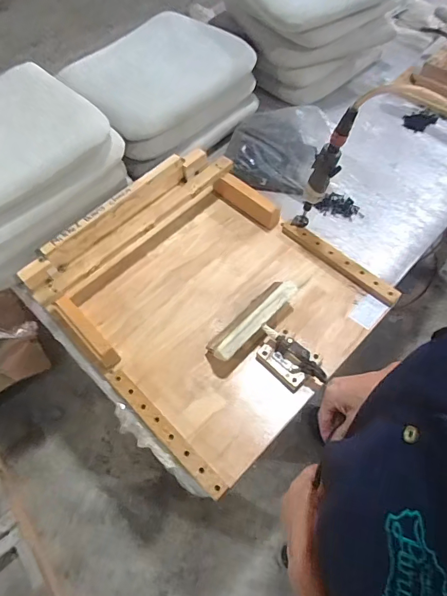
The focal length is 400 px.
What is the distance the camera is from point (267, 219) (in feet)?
3.097

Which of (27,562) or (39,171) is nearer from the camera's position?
(39,171)

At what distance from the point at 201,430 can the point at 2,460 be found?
3.240 ft

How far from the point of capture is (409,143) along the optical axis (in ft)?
3.500

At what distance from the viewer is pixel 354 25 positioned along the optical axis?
103.3 cm

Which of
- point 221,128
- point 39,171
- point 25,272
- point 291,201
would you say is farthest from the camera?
point 221,128

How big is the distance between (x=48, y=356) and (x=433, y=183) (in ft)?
4.741

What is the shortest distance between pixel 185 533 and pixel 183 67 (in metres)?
1.406

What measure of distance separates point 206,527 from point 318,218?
1055 millimetres

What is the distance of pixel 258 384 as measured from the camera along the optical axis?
0.781 m

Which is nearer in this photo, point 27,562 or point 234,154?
point 234,154

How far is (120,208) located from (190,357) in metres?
0.397

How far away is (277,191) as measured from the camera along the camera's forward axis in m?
1.001

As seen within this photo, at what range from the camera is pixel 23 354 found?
1.538 metres

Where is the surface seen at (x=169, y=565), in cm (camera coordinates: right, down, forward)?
(-17.0, 84.7, 126.6)

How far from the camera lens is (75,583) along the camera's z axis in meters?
1.248

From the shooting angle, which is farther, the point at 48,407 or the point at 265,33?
the point at 48,407

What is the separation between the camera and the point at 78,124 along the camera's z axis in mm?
811

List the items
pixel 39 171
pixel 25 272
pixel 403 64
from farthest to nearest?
pixel 403 64 → pixel 25 272 → pixel 39 171

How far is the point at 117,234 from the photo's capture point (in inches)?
36.08

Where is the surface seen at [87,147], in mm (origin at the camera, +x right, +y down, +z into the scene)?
(-273, -301, 802)

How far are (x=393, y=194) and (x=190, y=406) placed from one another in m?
0.718

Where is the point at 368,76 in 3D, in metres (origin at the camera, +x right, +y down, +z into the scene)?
(0.445, -0.682, 1.231)
